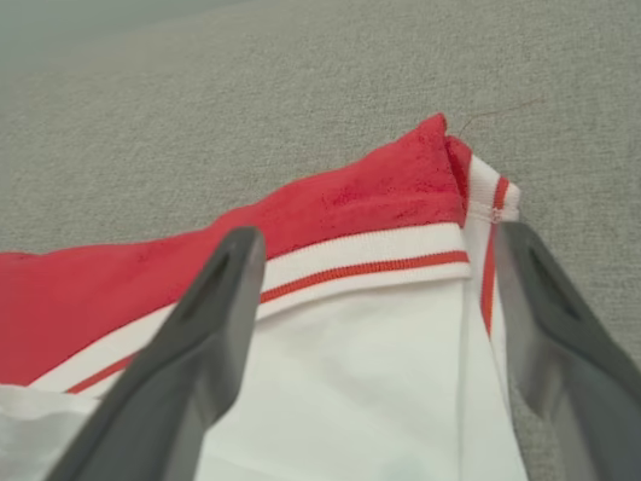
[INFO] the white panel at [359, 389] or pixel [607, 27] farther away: pixel [607, 27]
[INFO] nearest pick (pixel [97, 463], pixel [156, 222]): pixel [97, 463]
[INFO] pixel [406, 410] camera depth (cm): 15.8
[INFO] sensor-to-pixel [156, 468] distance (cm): 7.0
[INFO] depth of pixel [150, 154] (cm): 30.1
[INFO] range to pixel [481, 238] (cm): 17.9
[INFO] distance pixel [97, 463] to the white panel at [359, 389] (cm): 10.4
